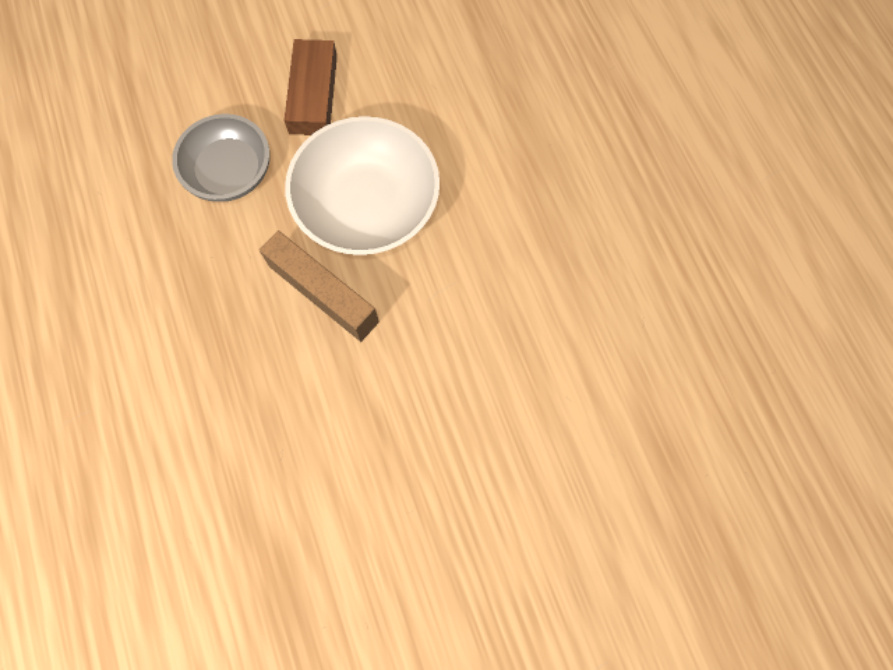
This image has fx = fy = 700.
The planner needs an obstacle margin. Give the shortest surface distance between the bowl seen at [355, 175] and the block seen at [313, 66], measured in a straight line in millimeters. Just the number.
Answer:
9
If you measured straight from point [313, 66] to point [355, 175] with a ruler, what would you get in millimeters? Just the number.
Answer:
79
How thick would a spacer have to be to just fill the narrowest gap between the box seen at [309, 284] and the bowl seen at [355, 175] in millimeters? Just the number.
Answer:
9
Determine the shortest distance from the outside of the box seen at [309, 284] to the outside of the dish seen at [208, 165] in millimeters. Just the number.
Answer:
40
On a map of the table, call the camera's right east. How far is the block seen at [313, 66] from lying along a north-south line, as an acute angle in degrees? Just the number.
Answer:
1
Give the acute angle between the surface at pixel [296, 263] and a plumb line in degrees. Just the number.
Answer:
90
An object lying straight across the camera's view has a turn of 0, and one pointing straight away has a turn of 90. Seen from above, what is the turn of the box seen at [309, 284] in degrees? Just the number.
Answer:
40
